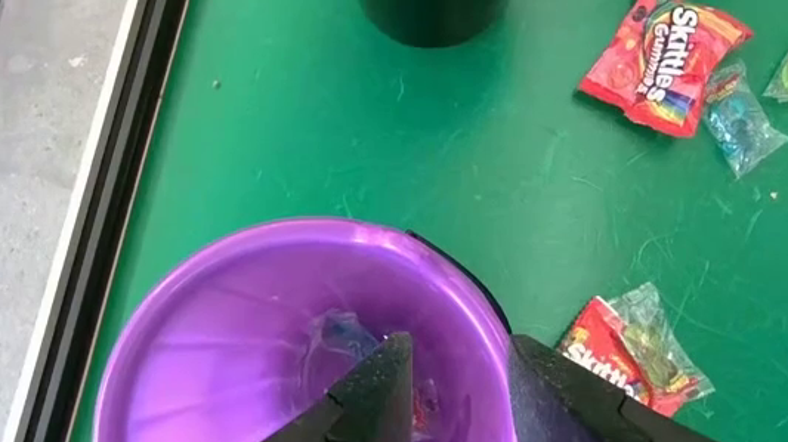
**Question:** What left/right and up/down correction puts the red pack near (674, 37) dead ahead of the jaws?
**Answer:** right 6.0 inches, up 3.6 inches

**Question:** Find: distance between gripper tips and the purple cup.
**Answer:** 6.8 inches

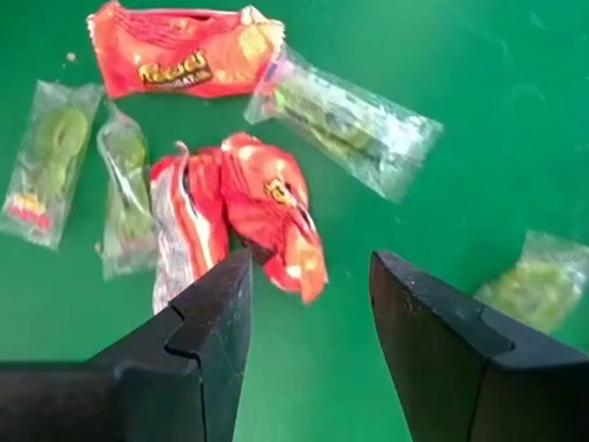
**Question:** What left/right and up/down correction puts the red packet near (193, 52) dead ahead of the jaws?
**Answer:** left 1.8 inches, up 2.0 inches

